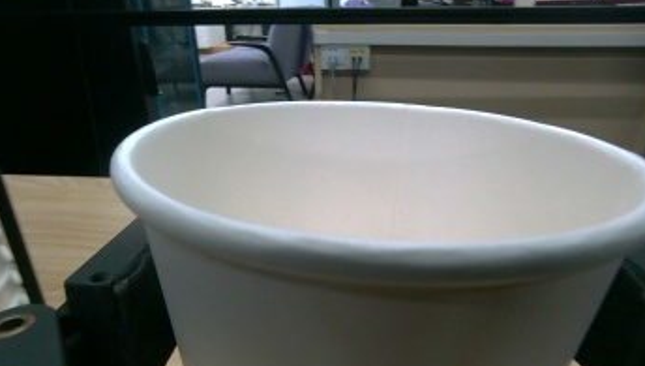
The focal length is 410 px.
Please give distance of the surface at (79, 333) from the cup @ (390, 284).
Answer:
Just about 52 mm.
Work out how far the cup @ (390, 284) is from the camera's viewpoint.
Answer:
Looks like 42 mm.
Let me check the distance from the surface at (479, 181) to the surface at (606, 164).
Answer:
Approximately 30 mm.
